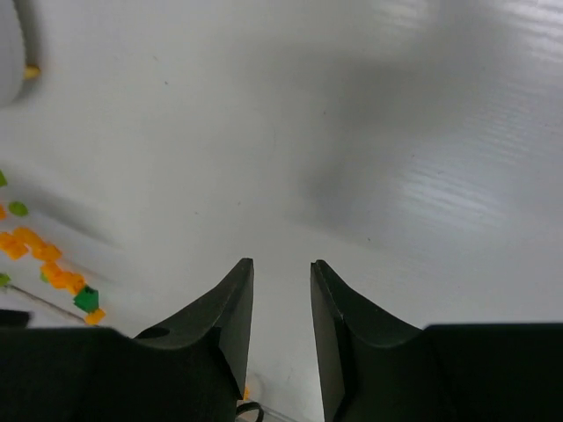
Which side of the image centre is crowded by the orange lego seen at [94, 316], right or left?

left

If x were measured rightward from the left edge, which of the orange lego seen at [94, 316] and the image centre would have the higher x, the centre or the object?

the centre

